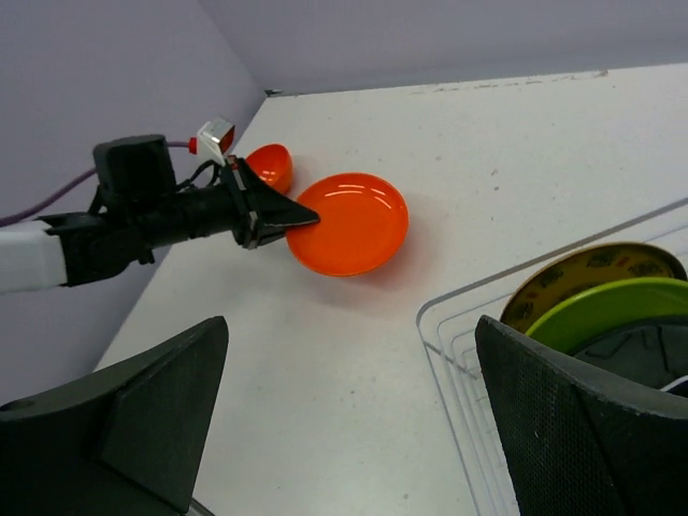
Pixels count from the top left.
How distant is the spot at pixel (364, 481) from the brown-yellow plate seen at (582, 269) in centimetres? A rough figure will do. Around 29 cm, point to point.
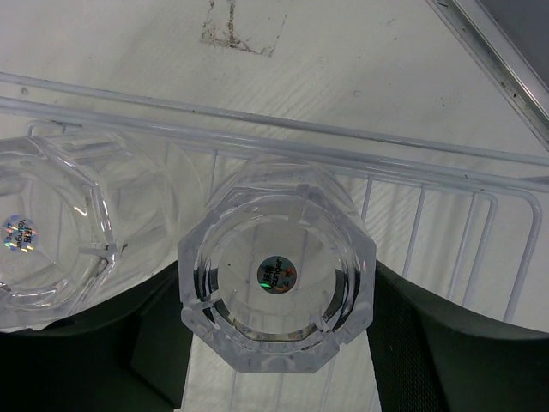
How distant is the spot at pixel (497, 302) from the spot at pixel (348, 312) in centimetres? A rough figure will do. Around 17 cm, point to point.
